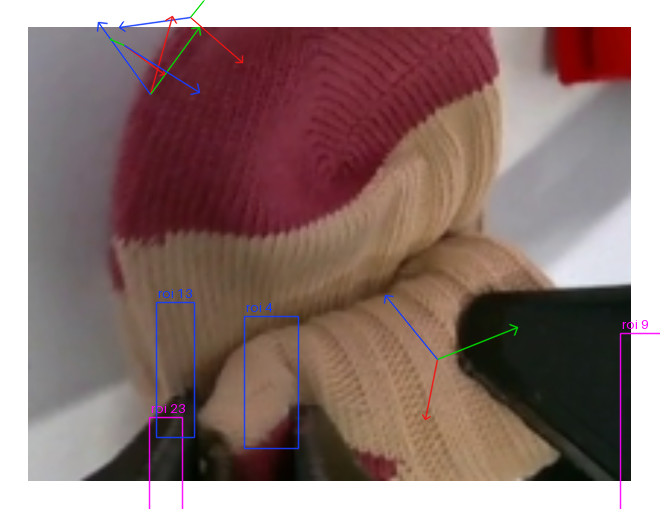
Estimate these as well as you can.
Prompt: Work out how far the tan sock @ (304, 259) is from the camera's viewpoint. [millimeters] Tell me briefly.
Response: Roughly 147 millimetres.

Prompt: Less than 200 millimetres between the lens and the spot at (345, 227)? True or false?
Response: True

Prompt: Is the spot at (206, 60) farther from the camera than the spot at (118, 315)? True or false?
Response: False

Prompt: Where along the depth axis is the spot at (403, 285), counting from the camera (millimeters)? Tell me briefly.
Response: It's about 163 millimetres away.

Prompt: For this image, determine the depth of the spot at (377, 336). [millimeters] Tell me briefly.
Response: The camera is 151 millimetres from the spot at (377, 336).

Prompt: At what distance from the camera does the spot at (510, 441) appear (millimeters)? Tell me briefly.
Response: Maybe 154 millimetres.

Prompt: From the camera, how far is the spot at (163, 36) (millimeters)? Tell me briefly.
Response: The camera is 132 millimetres from the spot at (163, 36).

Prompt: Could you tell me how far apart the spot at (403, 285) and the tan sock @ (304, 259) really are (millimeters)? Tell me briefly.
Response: Just about 25 millimetres.

